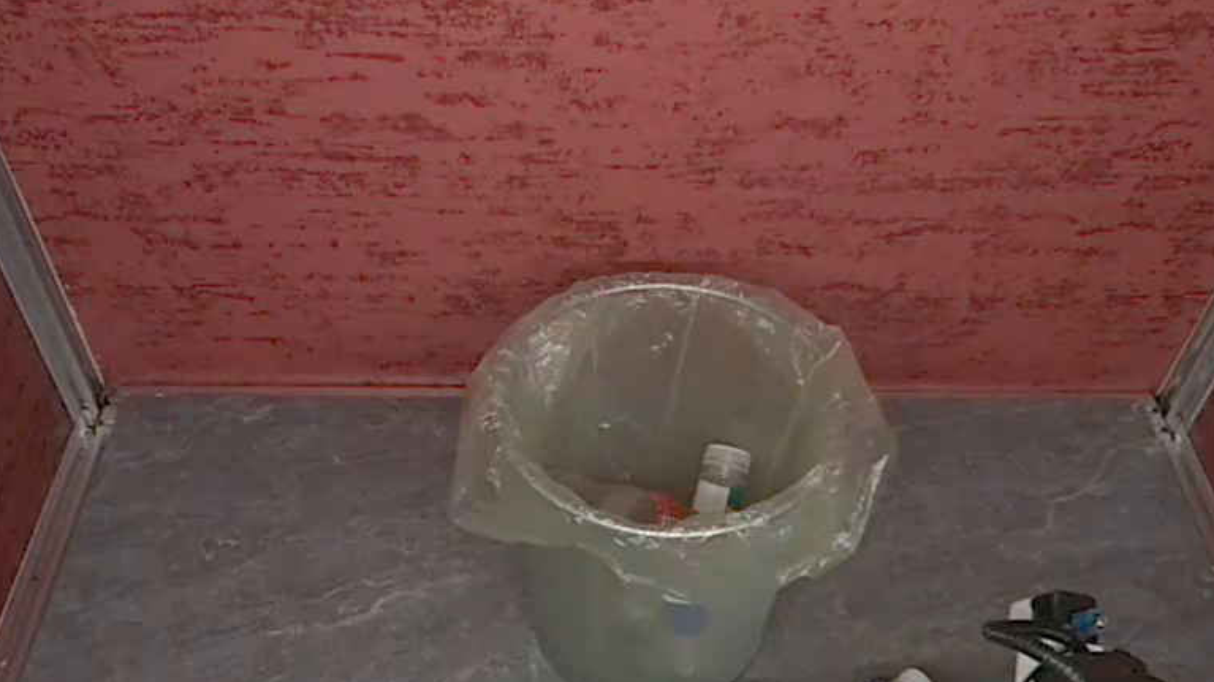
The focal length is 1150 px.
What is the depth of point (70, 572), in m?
1.109
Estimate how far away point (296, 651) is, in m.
1.045
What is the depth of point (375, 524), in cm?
113.2
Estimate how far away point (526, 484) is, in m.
0.793
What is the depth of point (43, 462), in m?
1.219
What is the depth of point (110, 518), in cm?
113.7
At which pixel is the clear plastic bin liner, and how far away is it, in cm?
(686, 440), 101.0 cm
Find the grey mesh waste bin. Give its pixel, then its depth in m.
(663, 458), 1.021 m
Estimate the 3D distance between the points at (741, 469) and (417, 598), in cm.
32.7
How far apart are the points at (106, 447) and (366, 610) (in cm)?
37.6
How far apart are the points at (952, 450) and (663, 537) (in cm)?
55.2
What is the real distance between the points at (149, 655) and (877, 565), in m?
0.687
